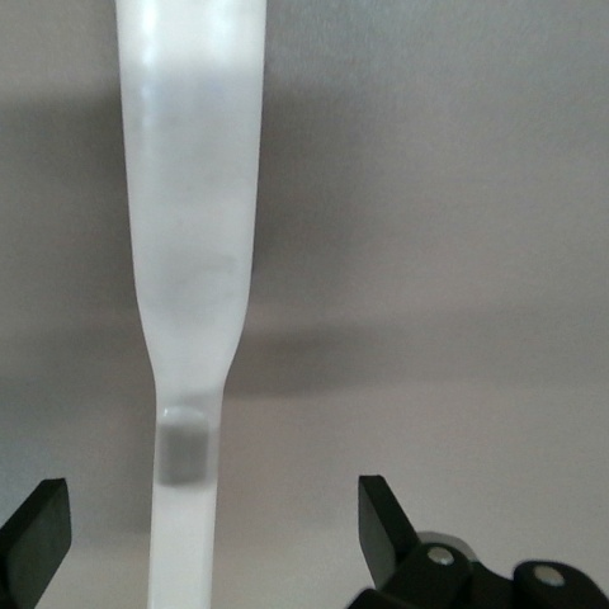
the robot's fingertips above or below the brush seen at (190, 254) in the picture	below
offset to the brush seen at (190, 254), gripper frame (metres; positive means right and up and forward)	[-0.007, +0.077, +0.002]
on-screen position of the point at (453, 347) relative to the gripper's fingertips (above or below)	above
